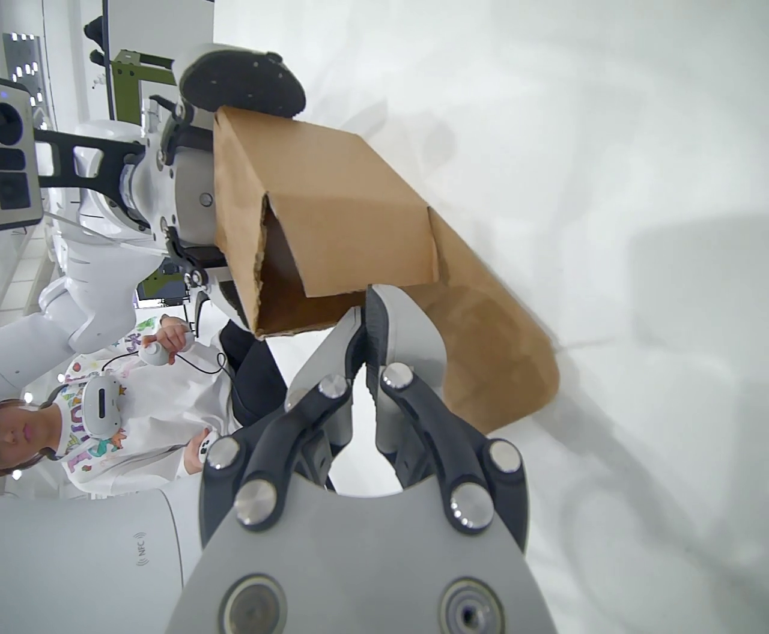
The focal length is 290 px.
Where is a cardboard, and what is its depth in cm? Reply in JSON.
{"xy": [316, 221], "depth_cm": 10.7}
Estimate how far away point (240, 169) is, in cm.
11.7
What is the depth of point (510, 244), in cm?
10.8
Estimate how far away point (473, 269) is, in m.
0.123
